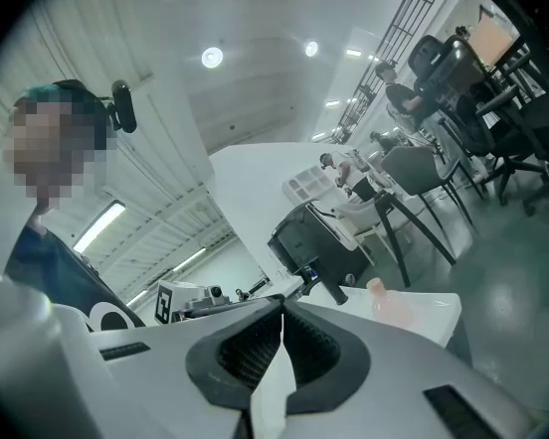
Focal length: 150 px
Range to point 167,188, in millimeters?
approximately 2087 millimeters
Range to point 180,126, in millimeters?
approximately 1305 millimeters
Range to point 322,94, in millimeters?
approximately 5595 millimeters
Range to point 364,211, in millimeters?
approximately 850 millimeters
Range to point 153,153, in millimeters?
approximately 1505 millimeters
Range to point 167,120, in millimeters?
approximately 1276 millimeters
